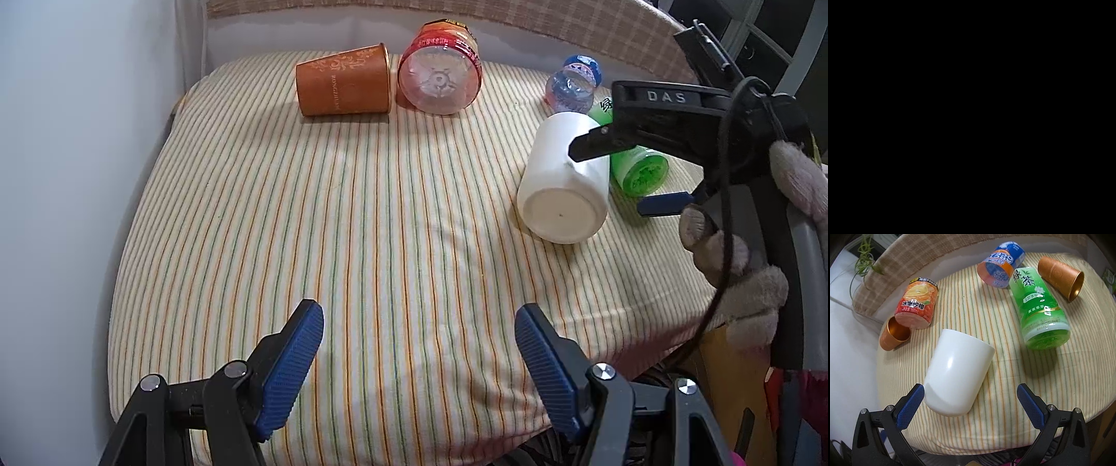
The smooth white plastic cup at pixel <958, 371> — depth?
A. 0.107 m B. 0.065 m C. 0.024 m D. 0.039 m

A

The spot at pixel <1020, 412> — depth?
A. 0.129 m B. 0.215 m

A

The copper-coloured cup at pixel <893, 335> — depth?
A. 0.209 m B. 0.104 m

A

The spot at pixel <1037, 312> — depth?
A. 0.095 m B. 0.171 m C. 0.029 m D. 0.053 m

A

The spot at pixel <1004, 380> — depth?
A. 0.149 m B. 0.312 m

A

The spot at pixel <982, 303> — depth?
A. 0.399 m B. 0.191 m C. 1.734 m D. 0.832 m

B

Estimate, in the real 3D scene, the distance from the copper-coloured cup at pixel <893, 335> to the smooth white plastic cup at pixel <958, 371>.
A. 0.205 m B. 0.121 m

A

